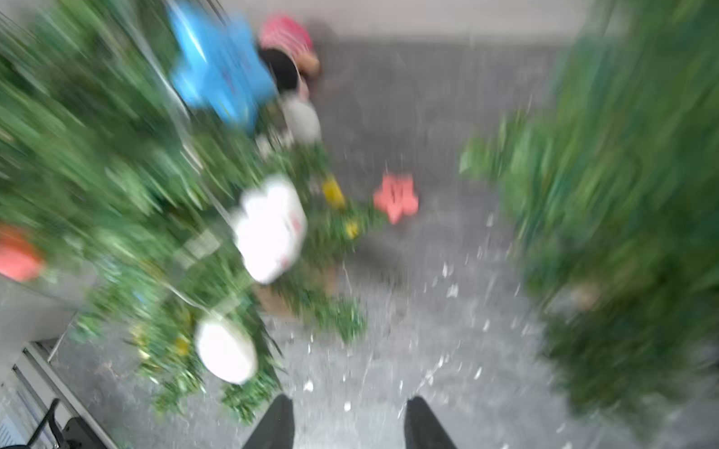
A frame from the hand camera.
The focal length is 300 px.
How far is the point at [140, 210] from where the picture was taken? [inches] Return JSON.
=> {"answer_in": 6.7}
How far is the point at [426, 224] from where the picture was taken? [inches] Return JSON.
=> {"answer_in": 14.8}
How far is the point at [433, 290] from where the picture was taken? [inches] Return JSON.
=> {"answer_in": 13.6}
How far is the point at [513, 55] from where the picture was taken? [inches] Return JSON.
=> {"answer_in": 16.9}
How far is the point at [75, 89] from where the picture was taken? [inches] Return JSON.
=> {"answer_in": 6.2}
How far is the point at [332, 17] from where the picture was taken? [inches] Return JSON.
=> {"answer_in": 22.4}
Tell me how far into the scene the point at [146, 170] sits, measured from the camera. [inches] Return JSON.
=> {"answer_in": 6.6}
